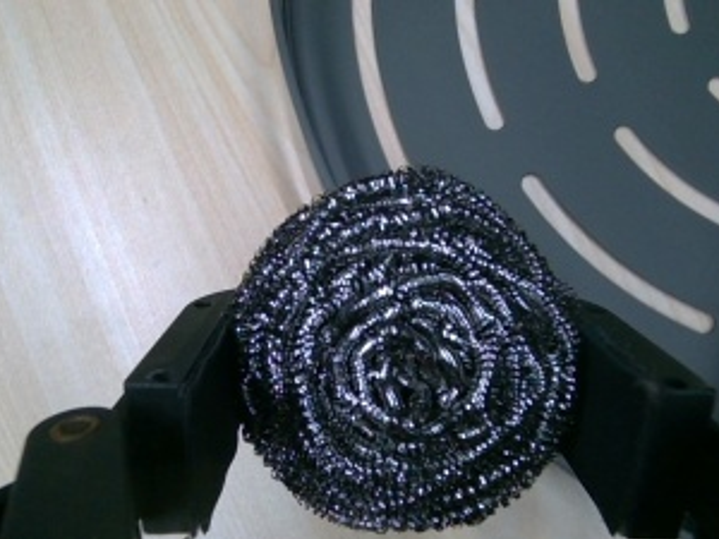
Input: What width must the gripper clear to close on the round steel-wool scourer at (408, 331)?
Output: about 4.8 cm
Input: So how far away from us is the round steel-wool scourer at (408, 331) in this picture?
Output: about 6.9 cm
